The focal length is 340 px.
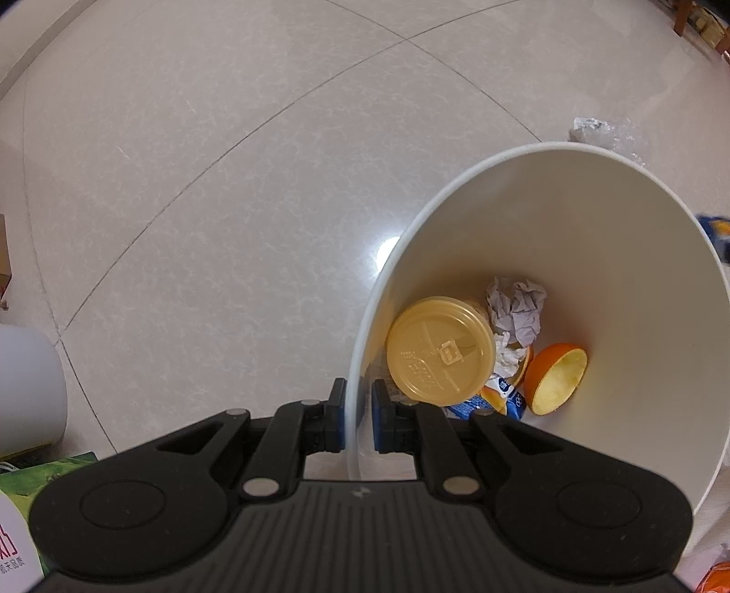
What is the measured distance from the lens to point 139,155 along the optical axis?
425mm

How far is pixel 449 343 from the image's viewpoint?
0.22 metres

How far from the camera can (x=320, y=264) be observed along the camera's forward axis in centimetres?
39.6

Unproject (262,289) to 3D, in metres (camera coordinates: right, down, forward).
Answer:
(-0.120, -0.021, 0.393)

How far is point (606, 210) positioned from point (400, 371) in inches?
6.57

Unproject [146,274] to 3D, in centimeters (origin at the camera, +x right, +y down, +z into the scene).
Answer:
(-29.8, -4.5, 39.9)

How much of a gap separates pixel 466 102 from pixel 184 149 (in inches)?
16.79

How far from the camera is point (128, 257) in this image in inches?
15.86

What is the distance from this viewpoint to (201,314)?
1.283ft

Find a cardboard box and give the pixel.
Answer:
[3,256]

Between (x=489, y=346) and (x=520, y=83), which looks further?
(x=520, y=83)

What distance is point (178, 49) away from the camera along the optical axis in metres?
0.46

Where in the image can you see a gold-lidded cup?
[440, 351]

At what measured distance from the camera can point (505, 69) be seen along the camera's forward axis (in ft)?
1.41

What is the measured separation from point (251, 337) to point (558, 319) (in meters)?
0.33

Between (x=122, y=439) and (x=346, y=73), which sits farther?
(x=346, y=73)

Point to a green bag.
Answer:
[41,475]

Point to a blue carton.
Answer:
(484,402)

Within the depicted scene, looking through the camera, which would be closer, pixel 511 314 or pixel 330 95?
pixel 511 314

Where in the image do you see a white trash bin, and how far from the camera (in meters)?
(639, 256), 0.159 meters

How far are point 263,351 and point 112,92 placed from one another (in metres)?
0.65

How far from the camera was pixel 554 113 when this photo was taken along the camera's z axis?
16.45 inches
